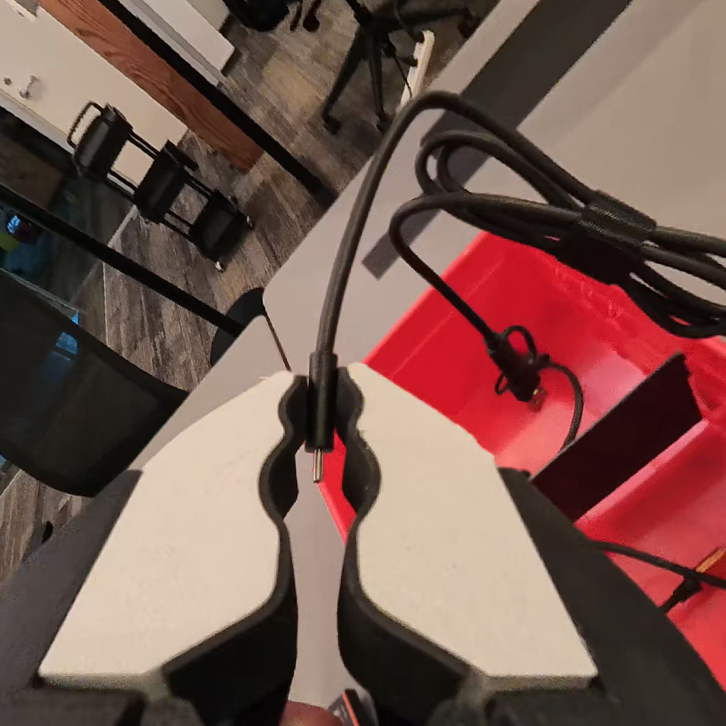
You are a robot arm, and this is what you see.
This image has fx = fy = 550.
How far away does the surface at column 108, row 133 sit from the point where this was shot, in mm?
I'd say 2083 millimetres.
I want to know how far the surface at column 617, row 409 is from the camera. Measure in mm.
About 289 millimetres.
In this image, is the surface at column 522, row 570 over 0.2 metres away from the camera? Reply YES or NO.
NO
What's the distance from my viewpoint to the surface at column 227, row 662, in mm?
Close to 62 millimetres.
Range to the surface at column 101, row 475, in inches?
It's 44.9 inches away.
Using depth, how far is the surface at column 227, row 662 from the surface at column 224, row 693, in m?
My estimate is 0.006 metres.
